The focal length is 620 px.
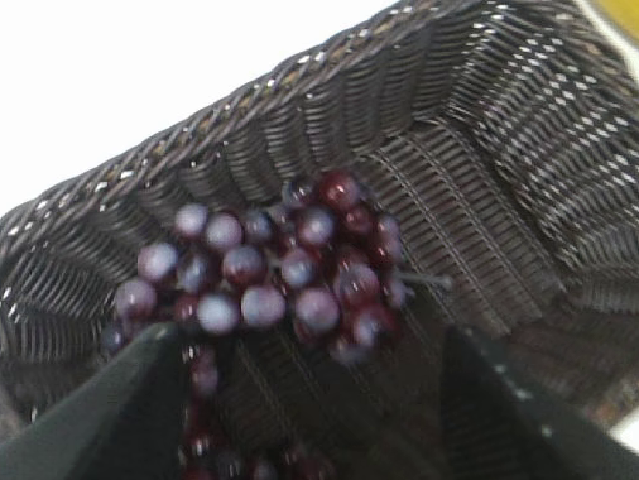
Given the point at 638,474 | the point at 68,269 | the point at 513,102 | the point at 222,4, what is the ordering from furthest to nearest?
the point at 222,4 > the point at 513,102 > the point at 68,269 > the point at 638,474

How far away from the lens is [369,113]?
312 mm

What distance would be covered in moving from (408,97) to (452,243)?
88mm

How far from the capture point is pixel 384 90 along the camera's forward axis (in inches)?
11.73

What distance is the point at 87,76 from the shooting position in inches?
13.74

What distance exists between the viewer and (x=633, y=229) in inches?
11.82

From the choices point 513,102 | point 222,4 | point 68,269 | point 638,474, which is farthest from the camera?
point 222,4

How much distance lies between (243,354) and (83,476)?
0.855ft

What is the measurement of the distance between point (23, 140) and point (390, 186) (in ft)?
0.680

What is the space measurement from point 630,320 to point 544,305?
0.061 metres

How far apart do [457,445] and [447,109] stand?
273 millimetres

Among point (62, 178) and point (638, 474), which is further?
point (62, 178)

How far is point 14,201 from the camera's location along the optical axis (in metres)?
0.334

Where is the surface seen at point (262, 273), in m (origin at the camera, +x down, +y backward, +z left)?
(0.015, -0.278, 0.026)

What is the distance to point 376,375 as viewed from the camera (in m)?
0.340

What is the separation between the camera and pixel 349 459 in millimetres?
331

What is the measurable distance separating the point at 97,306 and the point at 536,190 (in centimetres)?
24.1

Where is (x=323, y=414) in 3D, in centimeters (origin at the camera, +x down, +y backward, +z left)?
(9.2, -33.4, -0.2)

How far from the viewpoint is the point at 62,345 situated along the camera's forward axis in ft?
0.944

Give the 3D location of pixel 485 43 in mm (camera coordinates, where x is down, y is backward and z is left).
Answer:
(-95, -299, -80)

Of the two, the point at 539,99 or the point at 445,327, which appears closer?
the point at 539,99

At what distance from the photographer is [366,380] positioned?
0.339 metres
